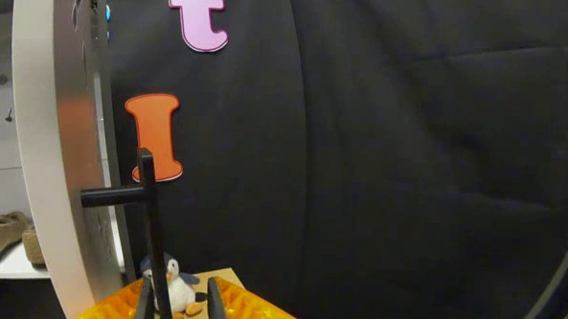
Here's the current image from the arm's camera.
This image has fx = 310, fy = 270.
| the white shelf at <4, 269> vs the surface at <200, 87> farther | The surface at <200, 87> |
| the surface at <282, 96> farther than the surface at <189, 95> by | 159 mm |
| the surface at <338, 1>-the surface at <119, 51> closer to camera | The surface at <119, 51> |
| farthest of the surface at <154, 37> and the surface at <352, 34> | The surface at <352, 34> |
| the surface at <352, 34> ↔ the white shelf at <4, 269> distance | 1188 mm |
